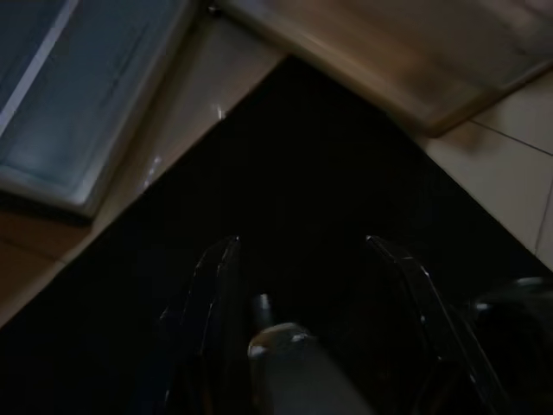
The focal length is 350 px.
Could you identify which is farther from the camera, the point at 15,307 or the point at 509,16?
the point at 15,307

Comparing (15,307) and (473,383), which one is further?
(15,307)

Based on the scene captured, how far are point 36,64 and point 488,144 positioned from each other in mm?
799

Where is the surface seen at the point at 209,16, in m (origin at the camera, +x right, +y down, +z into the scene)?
(-0.133, -0.391, 0.698)

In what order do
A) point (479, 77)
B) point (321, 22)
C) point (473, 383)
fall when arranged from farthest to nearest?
point (321, 22)
point (479, 77)
point (473, 383)

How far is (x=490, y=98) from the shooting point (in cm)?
49.7

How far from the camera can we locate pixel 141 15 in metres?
0.53

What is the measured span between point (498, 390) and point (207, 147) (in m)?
0.64

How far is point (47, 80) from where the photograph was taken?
14.60 inches

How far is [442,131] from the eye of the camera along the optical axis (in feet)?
2.08

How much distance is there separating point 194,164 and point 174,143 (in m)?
0.06

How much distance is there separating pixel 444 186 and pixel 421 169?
0.06m

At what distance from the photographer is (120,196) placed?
2.031 feet

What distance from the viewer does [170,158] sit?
2.112 ft

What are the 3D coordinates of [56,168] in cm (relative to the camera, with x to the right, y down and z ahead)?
(-30.5, -5.7, 48.1)

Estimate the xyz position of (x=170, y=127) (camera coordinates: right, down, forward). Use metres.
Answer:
(-0.197, -0.154, 0.654)

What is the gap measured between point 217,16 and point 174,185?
1.184 feet

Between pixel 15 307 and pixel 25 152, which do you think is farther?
pixel 15 307

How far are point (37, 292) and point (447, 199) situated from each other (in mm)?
775

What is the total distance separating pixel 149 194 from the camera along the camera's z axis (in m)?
0.63

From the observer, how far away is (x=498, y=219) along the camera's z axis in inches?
27.86

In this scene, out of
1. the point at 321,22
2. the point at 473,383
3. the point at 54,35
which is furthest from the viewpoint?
the point at 321,22

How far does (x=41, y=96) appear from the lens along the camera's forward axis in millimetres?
374
